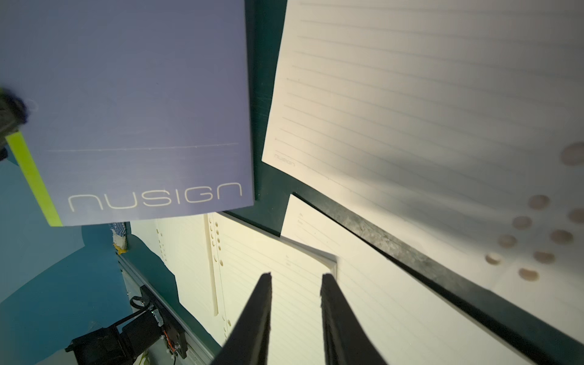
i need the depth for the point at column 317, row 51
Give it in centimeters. 11.9 centimeters
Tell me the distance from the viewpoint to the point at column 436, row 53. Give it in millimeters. 89 millimeters
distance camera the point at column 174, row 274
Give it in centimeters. 34.9 centimeters
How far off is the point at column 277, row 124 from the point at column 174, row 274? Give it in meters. 0.336 meters
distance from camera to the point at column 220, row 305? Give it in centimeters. 27.2 centimeters
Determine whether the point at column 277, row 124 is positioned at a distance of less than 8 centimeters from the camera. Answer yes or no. no
